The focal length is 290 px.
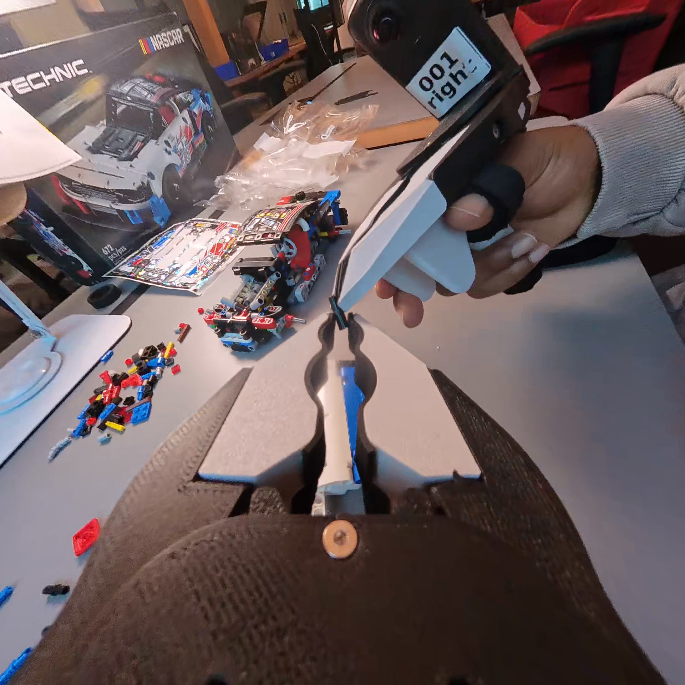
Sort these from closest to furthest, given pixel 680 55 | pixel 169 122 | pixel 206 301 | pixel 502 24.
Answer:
pixel 206 301 < pixel 169 122 < pixel 680 55 < pixel 502 24

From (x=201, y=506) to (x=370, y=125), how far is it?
0.709 metres

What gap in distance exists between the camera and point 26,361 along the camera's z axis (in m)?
0.371

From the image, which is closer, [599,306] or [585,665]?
[585,665]

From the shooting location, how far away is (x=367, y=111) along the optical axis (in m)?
0.538

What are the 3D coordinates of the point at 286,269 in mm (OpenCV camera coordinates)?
(-60, -79, 310)

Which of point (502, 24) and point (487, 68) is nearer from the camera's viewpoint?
point (487, 68)

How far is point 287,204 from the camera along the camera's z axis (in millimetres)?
361

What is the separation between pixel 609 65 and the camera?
0.660 m

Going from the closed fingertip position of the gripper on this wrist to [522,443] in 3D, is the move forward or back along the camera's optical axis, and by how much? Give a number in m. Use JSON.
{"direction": "forward", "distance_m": 0.025}

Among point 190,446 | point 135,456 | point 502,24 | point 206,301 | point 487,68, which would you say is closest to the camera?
point 190,446

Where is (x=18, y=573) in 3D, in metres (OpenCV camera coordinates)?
(-0.229, 0.163, 0.203)

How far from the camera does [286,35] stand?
12.213 feet

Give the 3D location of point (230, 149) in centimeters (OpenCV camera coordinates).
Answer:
(-24.5, -42.4, 63.0)

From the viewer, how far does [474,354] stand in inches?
8.92

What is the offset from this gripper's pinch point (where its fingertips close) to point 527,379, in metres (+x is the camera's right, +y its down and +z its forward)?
(0.131, 0.041, 0.050)

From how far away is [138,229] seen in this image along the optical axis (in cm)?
50.4

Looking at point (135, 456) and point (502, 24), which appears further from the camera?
point (502, 24)

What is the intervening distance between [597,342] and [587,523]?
0.412ft

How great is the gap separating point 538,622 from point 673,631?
15.5 centimetres

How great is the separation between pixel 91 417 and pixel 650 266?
0.535 m

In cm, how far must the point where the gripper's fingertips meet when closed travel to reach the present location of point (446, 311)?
14.5

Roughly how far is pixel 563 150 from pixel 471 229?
0.076 metres

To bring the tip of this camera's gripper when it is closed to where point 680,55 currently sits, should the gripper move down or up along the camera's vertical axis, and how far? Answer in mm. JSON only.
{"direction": "up", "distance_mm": 669}

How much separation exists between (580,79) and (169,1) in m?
3.783

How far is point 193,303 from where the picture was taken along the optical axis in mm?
379

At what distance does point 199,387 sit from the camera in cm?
27.7
